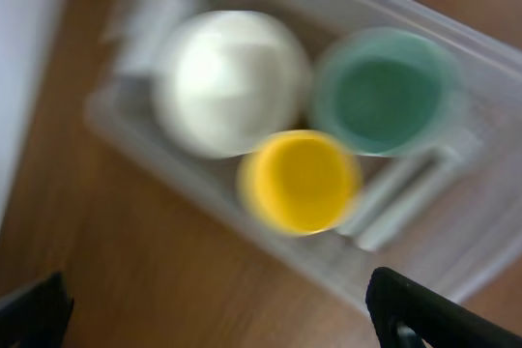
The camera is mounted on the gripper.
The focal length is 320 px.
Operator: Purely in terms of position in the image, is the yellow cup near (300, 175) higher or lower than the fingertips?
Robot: Higher
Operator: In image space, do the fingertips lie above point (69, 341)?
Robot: Yes
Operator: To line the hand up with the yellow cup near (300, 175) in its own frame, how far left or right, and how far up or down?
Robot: Right 6.0 cm; down 3.5 cm
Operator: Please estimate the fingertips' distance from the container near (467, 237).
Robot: About 29.2 cm
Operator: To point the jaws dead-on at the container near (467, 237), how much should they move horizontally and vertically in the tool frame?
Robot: Right 22.3 cm; down 10.3 cm
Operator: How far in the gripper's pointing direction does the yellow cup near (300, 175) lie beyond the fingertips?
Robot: About 14.7 cm
